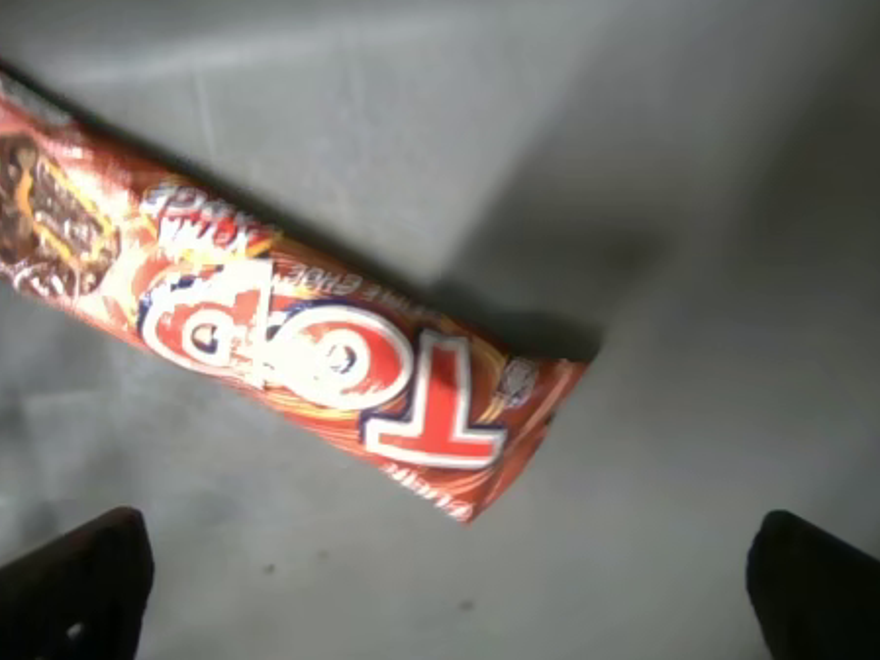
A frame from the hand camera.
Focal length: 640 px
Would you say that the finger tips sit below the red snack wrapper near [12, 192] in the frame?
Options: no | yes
yes
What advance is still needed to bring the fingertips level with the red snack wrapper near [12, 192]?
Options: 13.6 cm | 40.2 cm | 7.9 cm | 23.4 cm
7.9 cm
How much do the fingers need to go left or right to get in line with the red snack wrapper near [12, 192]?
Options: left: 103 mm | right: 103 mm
left: 103 mm
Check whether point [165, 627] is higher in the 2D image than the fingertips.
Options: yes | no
no
